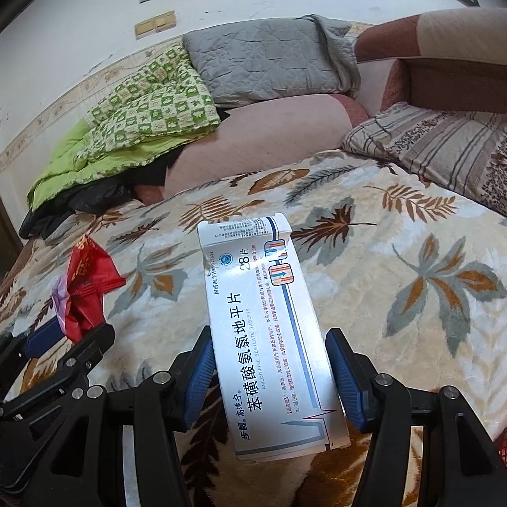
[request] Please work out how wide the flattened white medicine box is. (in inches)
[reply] roughly 1.9 in
